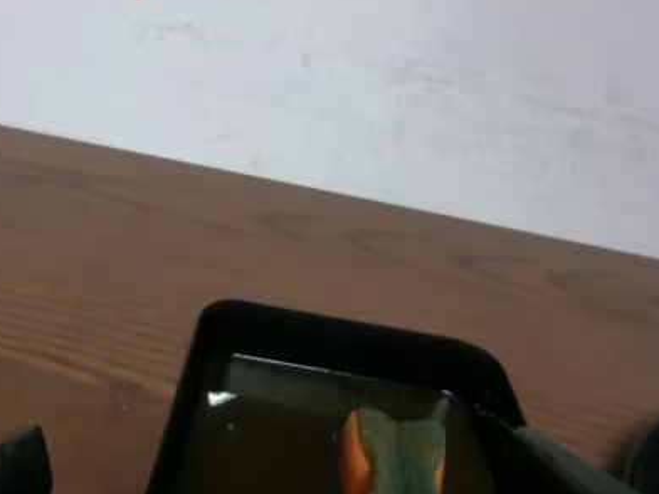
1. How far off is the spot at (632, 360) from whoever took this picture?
I'd estimate 461mm.
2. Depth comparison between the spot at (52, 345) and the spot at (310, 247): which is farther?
The spot at (310, 247) sits farther back.
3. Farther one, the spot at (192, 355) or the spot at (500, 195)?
I think the spot at (500, 195).
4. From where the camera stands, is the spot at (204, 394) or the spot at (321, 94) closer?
The nearer one is the spot at (204, 394).
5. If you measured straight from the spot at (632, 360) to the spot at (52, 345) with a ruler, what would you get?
Around 438mm.
